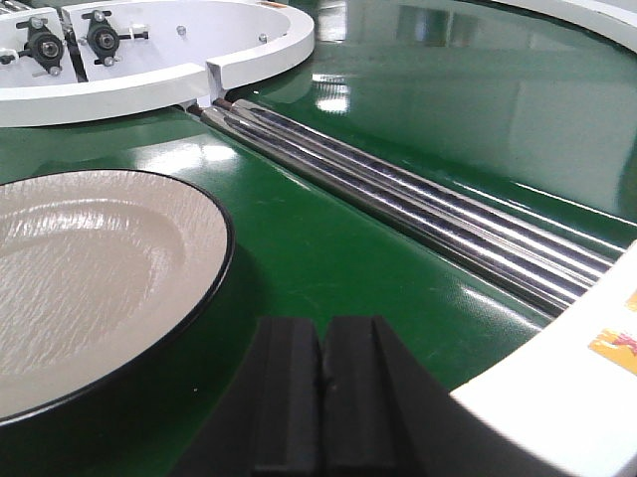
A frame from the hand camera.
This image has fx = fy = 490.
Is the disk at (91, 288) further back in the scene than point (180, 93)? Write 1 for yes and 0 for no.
0
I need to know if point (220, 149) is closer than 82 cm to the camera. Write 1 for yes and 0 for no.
1
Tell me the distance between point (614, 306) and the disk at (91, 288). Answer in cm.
30.5 cm
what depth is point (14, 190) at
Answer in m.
0.348 m
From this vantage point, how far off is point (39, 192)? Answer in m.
0.352 m
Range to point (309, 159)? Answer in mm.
494 mm
